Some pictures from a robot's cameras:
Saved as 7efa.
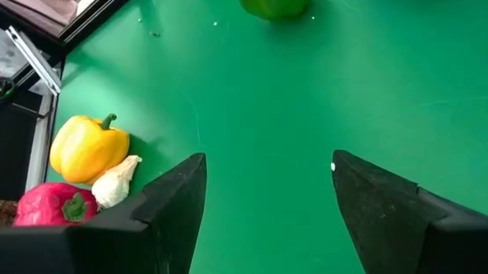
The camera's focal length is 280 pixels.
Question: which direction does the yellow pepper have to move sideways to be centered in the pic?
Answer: right

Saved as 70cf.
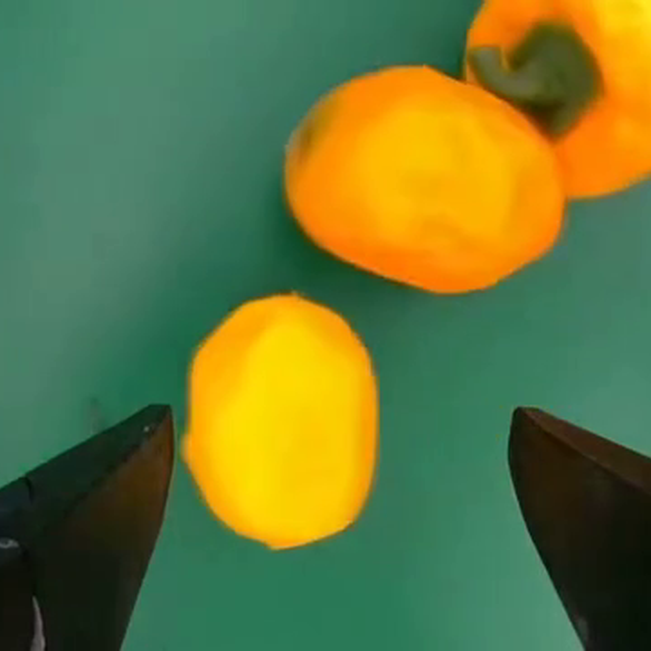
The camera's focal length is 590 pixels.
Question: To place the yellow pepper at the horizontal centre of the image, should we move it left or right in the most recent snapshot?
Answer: left

